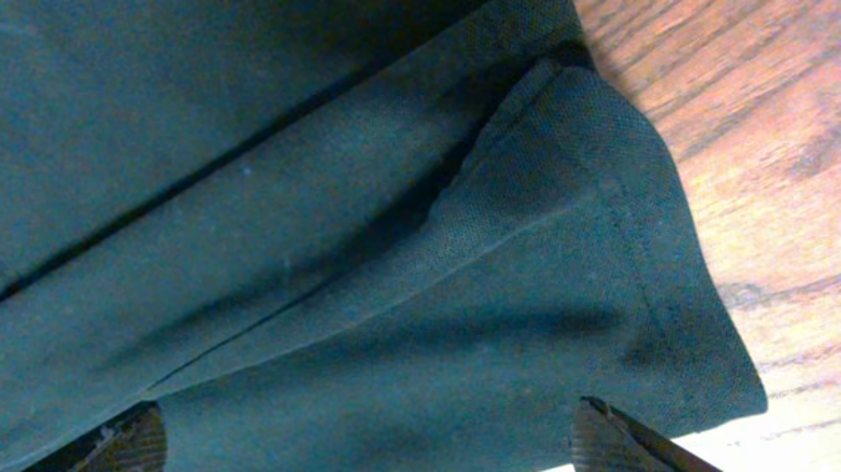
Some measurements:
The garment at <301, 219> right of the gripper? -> nope
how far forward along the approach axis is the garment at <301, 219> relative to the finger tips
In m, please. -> 0.082 metres
